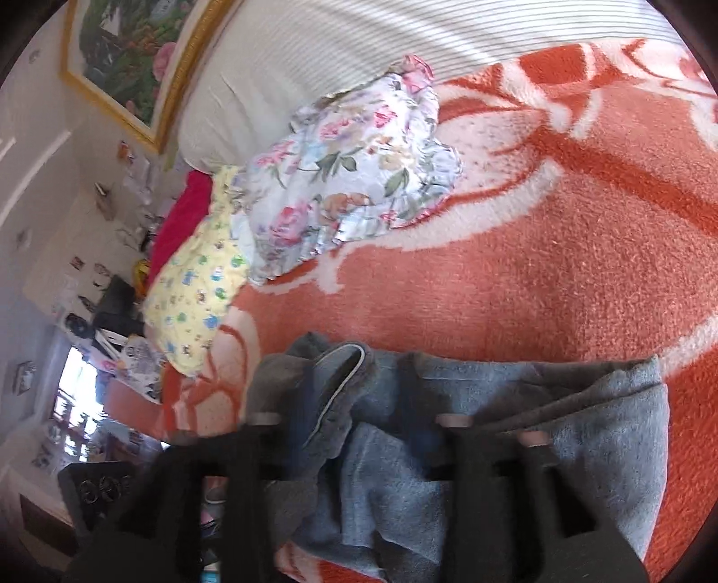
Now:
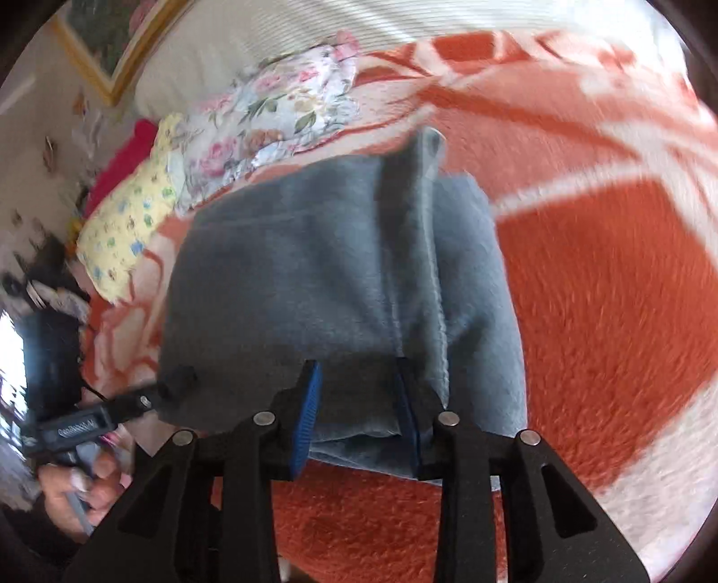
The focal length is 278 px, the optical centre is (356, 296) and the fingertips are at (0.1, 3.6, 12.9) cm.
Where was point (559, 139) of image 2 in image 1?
[711, 244]
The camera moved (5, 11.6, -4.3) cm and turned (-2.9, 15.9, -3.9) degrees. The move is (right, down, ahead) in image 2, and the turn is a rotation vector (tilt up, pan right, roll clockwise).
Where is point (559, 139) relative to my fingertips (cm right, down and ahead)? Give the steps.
Same point in image 1: (711, 244)
Lens distortion: too large to triangulate
Estimated depth ~ 16.9 cm
Right of the camera ~ 18.4 cm
Down from the camera ~ -14.3 cm
Offset = (right, down, depth) - fingertips = (18.4, -14.3, 16.9) - (0.1, 3.6, 12.9) = (18.3, -17.9, 4.0) cm
Between the fingers? no
